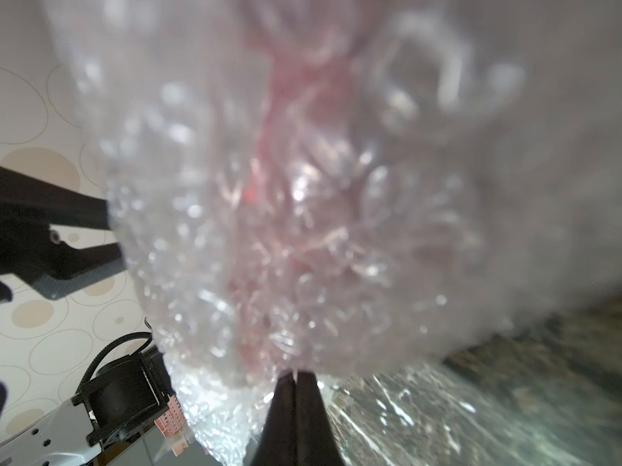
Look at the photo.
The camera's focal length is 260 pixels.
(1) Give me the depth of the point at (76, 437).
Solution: 28.0cm
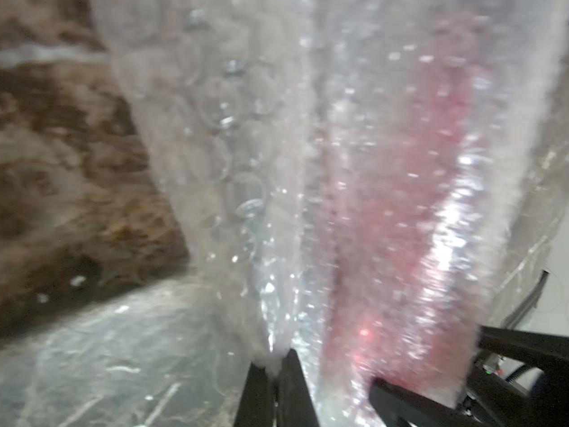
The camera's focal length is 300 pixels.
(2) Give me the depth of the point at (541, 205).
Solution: 41.4cm
